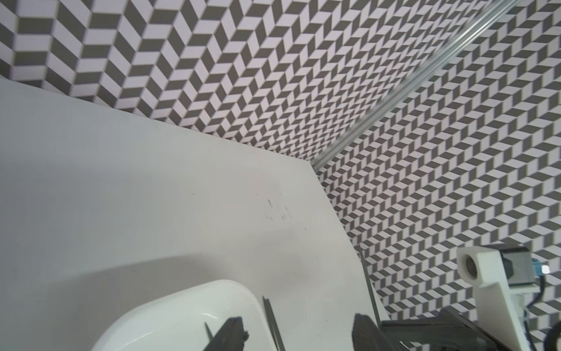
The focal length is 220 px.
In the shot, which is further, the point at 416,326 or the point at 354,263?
the point at 354,263

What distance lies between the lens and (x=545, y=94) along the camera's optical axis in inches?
20.01

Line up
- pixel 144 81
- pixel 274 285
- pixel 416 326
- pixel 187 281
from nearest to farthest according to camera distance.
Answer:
pixel 416 326 → pixel 187 281 → pixel 144 81 → pixel 274 285

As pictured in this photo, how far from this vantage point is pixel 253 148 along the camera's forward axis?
616 millimetres

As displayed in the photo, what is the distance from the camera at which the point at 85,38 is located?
0.289 meters

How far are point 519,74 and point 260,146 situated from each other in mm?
654

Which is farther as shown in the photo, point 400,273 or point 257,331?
point 400,273

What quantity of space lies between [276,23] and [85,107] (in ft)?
1.025

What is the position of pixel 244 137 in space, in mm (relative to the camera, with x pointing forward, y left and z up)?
(578, 89, 87)

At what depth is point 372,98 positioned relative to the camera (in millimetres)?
693

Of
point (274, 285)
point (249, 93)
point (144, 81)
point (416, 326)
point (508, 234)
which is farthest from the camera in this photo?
point (508, 234)

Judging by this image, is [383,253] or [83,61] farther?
[383,253]

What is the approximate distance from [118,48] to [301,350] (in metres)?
0.495

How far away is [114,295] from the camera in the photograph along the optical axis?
23.4 cm

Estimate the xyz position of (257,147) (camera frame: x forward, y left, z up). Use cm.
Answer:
(64.1, 6.1, 7.1)

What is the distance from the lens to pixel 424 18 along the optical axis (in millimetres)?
509

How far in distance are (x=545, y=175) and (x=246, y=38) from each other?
0.706 metres

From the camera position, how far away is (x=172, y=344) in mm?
239

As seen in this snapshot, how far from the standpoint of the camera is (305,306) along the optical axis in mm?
414

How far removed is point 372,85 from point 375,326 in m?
0.666

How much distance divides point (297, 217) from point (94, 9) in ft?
1.586

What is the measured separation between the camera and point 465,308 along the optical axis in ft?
1.855

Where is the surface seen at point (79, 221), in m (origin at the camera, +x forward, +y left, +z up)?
(0.253, 0.225, -0.049)
